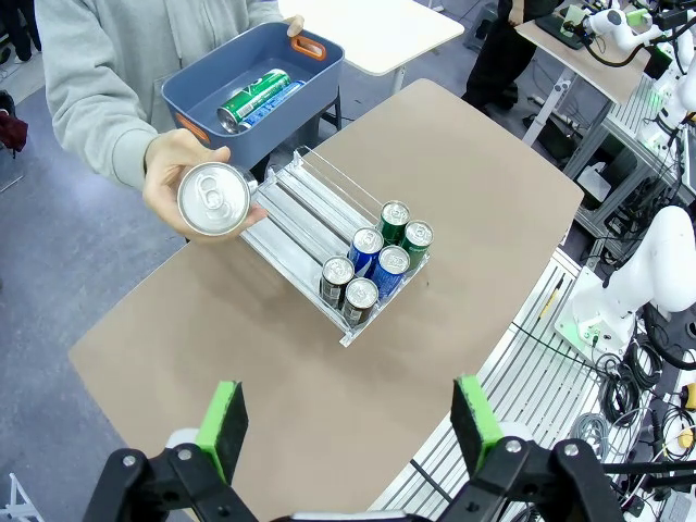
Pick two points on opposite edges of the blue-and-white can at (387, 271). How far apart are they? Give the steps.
True size ≈ 4.4 cm
Endpoints: (377, 265), (400, 278)
Apparent size = sqrt((400 - 377)^2 + (278 - 265)^2) = 26 px
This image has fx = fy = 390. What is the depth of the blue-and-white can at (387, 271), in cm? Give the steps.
Distance = focal length * true size / apparent size = 390 * 4.4 / 26 = 66.0 cm
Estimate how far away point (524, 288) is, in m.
0.798
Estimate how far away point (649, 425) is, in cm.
79.4
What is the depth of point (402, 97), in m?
1.030
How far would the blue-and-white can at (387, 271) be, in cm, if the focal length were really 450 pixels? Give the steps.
Distance = focal length * true size / apparent size = 450 * 4.4 / 26 = 76.2 cm
